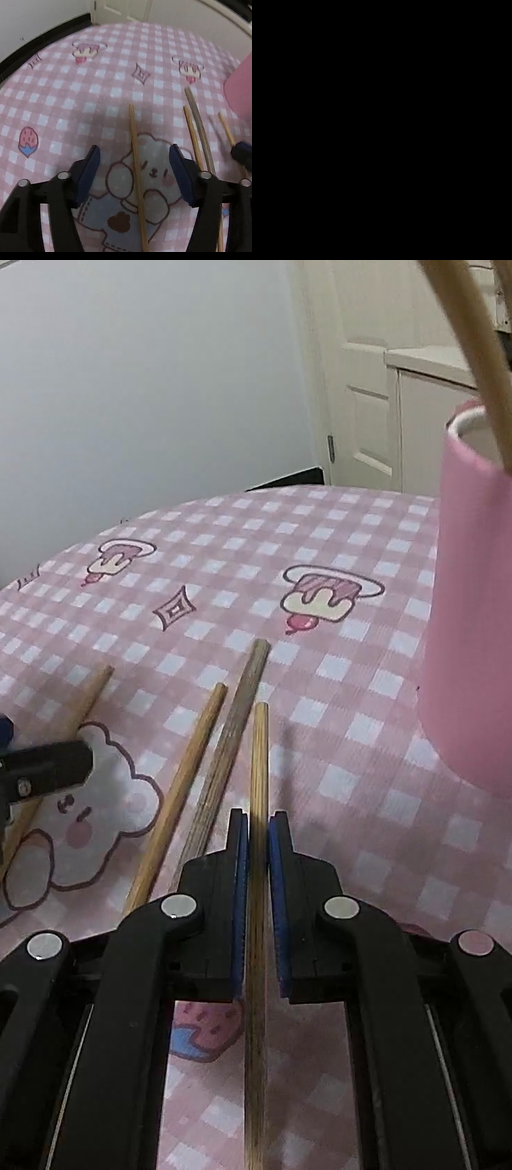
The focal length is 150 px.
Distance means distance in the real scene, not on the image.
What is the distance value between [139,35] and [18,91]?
0.657 ft

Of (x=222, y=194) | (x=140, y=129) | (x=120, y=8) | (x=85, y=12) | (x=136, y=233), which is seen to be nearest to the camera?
(x=222, y=194)

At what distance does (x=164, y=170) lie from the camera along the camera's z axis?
131 millimetres

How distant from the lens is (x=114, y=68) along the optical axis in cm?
17.0

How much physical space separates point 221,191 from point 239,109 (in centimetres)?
15.6

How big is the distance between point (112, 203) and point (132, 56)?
17.6 cm

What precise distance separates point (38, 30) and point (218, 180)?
1539 millimetres

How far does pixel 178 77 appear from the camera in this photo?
0.18m

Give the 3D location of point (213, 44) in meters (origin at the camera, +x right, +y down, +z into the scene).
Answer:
(0.181, -0.164, 0.227)

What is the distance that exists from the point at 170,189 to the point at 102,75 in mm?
143

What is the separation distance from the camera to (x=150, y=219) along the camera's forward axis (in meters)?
0.11

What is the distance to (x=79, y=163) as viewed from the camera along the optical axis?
3.53 inches

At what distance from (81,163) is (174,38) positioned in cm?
24.1

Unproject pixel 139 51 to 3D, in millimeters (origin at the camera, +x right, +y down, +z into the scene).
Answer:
(19, -105, 187)

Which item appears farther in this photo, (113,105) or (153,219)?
(113,105)

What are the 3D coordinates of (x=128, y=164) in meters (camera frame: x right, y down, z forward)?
(0.002, 0.035, 0.130)

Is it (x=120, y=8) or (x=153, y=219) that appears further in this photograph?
(x=120, y=8)

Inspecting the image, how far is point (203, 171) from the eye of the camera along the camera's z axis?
0.08 m

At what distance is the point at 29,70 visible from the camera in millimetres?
157

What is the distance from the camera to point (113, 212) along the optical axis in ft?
0.37

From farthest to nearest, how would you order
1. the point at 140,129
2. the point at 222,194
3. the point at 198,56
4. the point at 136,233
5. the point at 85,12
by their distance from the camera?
the point at 85,12, the point at 198,56, the point at 140,129, the point at 136,233, the point at 222,194

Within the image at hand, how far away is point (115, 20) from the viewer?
109.3cm

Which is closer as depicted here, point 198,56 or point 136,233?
point 136,233
